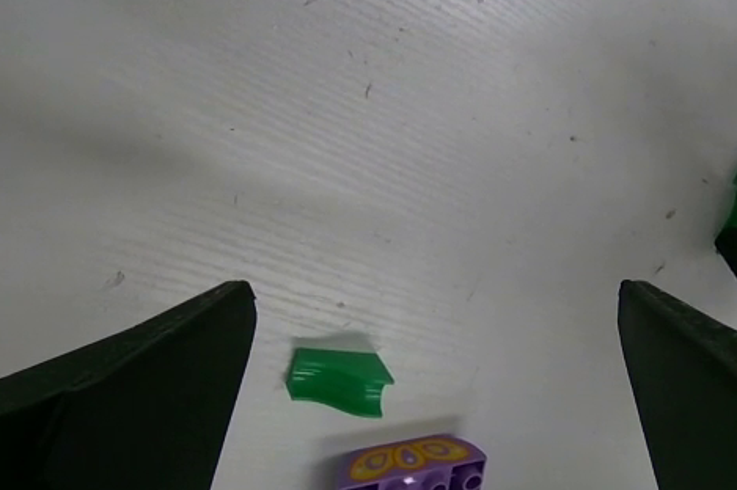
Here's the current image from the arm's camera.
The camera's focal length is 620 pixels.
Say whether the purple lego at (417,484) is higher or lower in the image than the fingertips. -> lower
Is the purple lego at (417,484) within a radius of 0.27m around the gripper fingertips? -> yes
